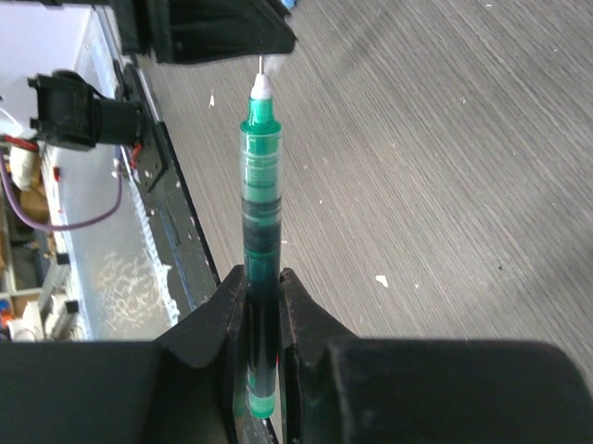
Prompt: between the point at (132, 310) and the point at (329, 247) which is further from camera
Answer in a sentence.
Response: As for the point at (132, 310) and the point at (329, 247), the farther away is the point at (132, 310).

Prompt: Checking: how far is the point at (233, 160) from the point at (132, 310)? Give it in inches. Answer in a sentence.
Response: In the real scene, the point at (233, 160) and the point at (132, 310) are separated by 13.7 inches, point to point.

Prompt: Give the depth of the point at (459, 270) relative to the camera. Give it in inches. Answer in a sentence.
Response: From the viewpoint of this photo, the point at (459, 270) is 10.2 inches away.

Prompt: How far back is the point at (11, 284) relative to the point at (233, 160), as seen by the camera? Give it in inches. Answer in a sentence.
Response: The depth gap between the point at (233, 160) and the farther point at (11, 284) is 117.1 inches.

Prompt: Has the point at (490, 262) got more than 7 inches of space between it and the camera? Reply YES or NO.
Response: YES.

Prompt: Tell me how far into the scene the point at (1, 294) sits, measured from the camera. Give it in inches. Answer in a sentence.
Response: The point at (1, 294) has a depth from the camera of 127.6 inches.

